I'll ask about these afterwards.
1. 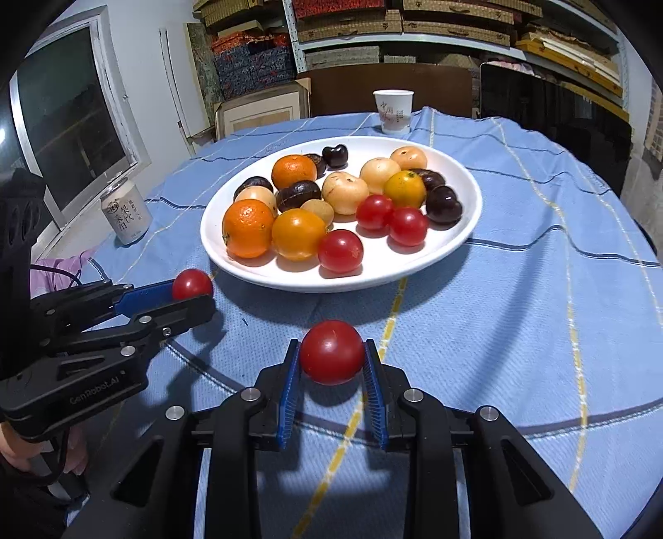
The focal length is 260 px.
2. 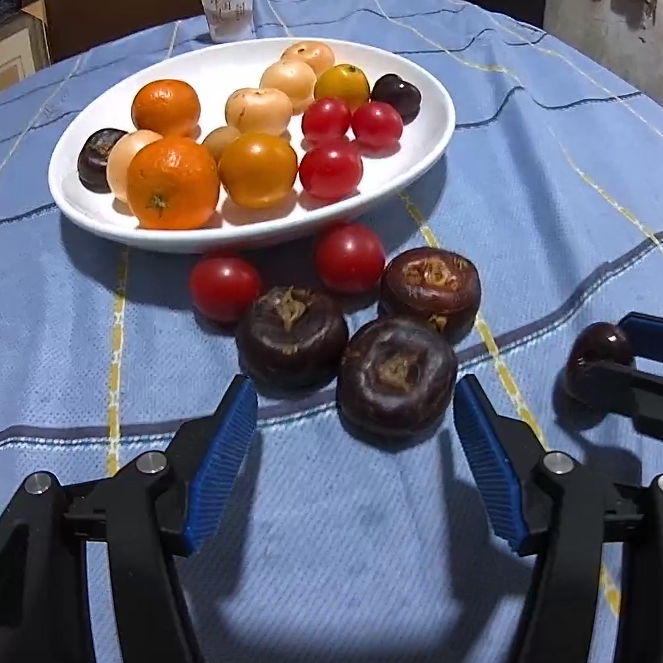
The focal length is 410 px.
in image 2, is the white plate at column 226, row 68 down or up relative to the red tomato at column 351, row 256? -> up
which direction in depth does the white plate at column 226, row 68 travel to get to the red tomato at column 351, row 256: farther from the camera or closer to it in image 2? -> closer
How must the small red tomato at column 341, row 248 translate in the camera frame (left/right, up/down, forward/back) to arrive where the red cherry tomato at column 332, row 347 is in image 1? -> 6mm to the left, 50mm down, 49mm back
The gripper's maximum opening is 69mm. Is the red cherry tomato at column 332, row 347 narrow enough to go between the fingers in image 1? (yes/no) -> yes
